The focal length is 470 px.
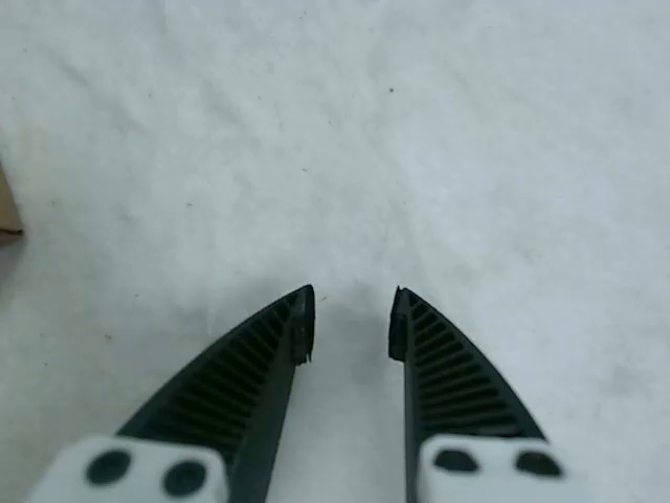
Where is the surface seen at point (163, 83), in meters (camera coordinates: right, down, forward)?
(-0.053, -0.051, 0.152)

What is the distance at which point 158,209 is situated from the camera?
0.150m

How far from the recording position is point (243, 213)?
0.148 meters

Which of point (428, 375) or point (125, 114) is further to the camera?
point (125, 114)

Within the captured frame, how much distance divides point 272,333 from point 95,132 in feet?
0.301

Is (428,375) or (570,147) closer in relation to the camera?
(428,375)

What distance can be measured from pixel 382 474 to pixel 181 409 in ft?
0.251

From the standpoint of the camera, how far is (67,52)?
0.508 ft

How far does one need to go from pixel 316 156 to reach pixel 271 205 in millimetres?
21

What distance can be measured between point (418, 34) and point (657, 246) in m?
0.096

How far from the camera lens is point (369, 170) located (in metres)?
0.147

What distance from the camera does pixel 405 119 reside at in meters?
0.147

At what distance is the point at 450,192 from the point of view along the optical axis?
0.476ft

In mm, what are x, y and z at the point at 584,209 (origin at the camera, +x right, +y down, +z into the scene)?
(76, -11, 143)

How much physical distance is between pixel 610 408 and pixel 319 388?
0.085 m

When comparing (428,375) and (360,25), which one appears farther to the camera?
(360,25)

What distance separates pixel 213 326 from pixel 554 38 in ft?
0.450

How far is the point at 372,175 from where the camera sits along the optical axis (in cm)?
14.7

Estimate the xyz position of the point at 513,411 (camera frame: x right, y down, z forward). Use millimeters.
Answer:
(34, 31, 89)

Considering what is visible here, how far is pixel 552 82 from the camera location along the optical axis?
0.478ft

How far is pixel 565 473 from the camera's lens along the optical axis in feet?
0.237
